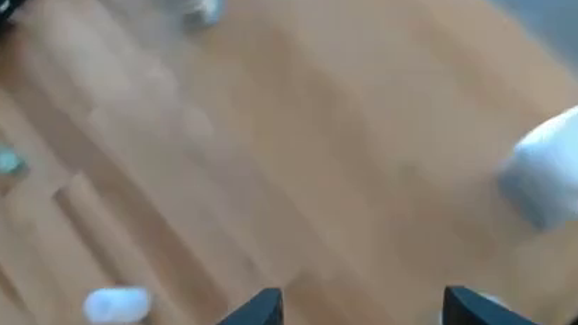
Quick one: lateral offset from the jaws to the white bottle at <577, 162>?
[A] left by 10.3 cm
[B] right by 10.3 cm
B

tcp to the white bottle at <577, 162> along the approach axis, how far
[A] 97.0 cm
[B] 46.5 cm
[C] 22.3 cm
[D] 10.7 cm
D

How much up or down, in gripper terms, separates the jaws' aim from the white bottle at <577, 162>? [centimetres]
Up by 1.1 cm.

